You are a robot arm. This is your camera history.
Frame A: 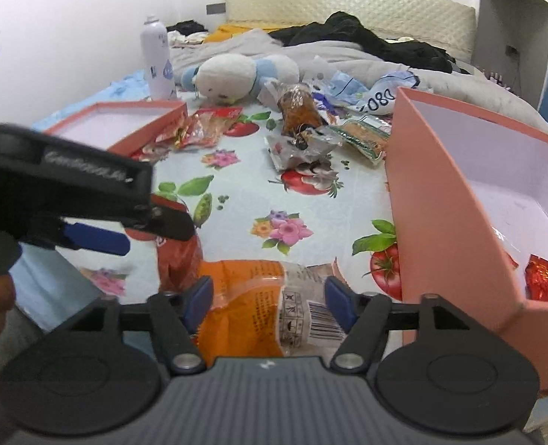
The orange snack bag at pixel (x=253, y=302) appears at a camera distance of 12.9 cm.
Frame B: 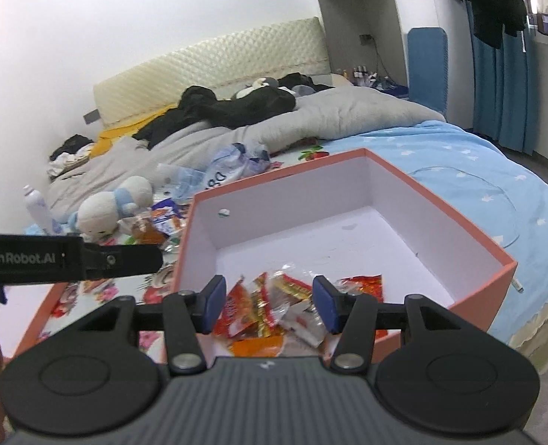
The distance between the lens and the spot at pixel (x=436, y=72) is 125.7 cm.
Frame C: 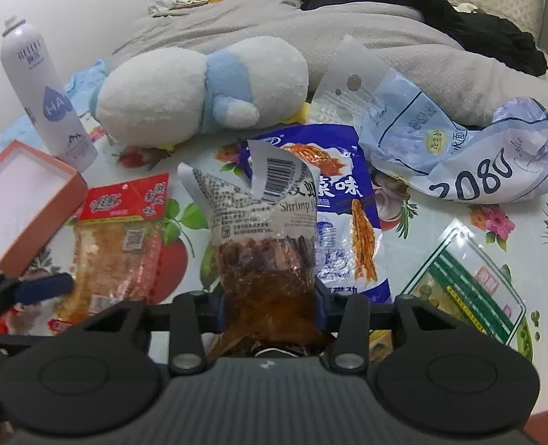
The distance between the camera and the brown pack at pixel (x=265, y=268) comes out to 11.1 cm.
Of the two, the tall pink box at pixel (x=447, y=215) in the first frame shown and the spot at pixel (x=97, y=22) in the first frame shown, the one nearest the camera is the tall pink box at pixel (x=447, y=215) in the first frame shown.
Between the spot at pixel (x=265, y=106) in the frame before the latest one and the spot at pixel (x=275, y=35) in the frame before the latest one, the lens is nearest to the spot at pixel (x=265, y=106) in the frame before the latest one.
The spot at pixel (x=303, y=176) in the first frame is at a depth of 34.9 cm.
